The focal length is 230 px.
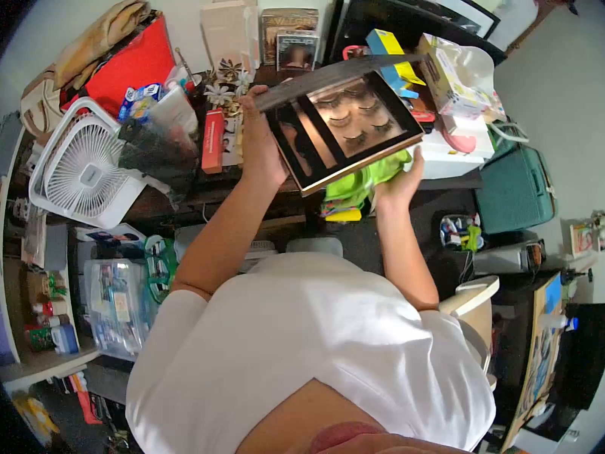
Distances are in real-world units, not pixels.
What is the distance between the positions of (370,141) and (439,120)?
37.4cm

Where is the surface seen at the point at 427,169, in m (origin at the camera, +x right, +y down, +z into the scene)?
(0.362, -0.167, 0.590)

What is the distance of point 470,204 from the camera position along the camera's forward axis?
1.357 metres

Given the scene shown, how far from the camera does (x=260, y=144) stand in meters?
0.253

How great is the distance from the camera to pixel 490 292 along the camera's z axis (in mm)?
696

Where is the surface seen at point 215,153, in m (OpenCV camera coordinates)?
(-0.201, -0.165, 0.486)

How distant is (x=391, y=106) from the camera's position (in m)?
0.250

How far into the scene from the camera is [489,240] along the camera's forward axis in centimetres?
136.8

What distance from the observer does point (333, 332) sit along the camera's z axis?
20.8cm

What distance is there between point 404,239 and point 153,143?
1.687 ft

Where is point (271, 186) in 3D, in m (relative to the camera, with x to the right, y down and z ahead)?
(-0.039, -0.051, 0.292)

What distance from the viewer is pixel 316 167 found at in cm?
24.8

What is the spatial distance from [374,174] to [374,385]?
0.855 ft

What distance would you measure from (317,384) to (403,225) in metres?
0.257

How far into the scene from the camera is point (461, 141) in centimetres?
42.9

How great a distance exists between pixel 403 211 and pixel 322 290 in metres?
0.181

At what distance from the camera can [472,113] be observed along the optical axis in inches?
14.15
